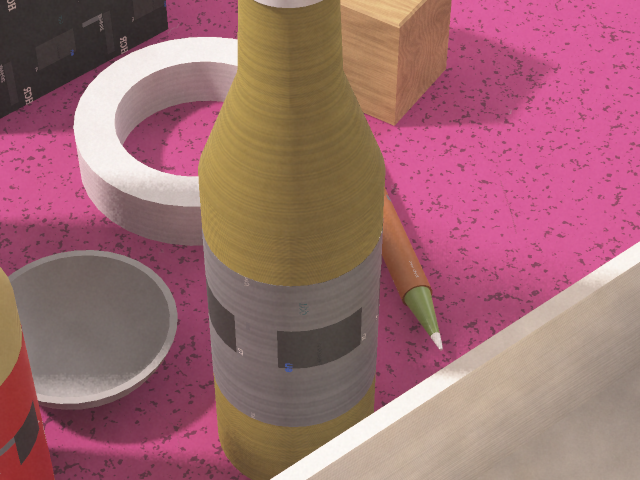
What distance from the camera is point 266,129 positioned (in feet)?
1.463

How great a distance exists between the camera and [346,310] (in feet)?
1.624

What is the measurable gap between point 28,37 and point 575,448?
1.010 feet

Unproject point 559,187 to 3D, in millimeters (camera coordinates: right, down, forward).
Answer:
(107, -23, 672)

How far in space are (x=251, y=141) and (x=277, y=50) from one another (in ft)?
0.113

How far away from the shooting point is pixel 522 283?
0.632 metres

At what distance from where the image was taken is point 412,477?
1.722ft

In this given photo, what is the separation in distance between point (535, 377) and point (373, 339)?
6.2cm

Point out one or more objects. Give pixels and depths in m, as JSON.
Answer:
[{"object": "bowl", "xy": [92, 326], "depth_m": 0.610}]

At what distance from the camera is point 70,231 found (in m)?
0.652

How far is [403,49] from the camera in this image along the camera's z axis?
669 mm

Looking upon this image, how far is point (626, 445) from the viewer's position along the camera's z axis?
572 mm

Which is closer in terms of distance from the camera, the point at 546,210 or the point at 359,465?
the point at 359,465

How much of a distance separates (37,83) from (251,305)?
0.260 m

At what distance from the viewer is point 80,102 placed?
2.210 ft

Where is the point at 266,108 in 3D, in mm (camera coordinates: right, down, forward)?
(-16, -39, 443)

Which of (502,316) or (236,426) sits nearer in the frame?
(236,426)
